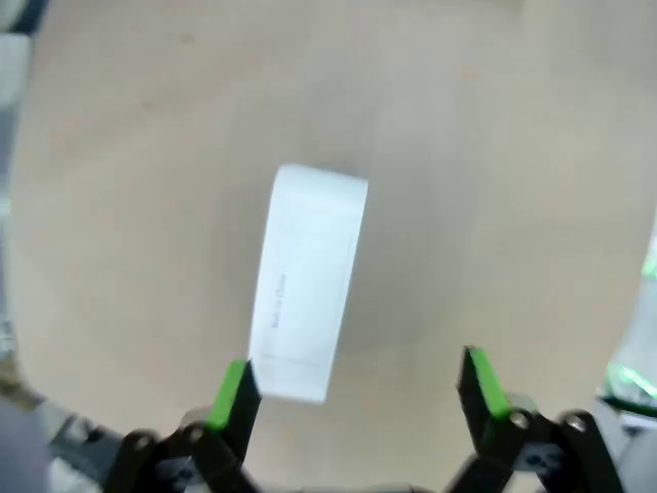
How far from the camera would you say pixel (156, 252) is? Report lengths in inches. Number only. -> 10.7
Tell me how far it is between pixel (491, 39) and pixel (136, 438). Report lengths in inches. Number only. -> 12.0
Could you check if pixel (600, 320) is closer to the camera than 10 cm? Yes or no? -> no
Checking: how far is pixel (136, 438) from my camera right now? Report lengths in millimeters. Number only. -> 91
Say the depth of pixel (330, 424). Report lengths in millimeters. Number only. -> 291
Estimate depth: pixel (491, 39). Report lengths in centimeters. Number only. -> 22.3
